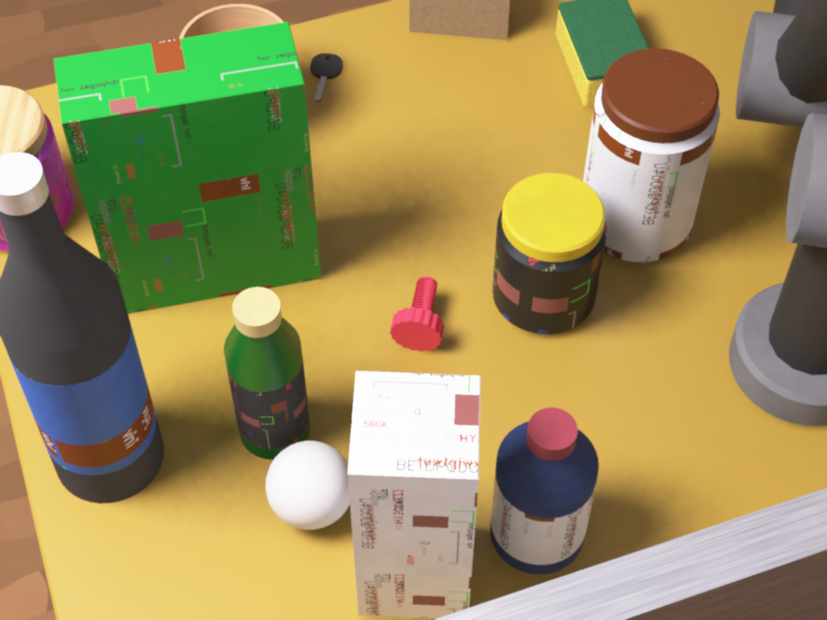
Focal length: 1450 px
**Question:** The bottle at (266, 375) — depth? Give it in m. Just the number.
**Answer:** 0.931

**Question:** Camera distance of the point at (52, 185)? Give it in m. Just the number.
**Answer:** 1.093

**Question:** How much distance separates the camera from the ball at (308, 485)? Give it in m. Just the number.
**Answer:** 0.943

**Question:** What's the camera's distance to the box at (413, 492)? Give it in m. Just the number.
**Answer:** 0.808

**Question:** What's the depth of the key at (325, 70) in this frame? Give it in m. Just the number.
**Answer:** 1.232

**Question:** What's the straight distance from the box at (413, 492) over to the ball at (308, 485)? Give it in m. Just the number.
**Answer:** 0.151

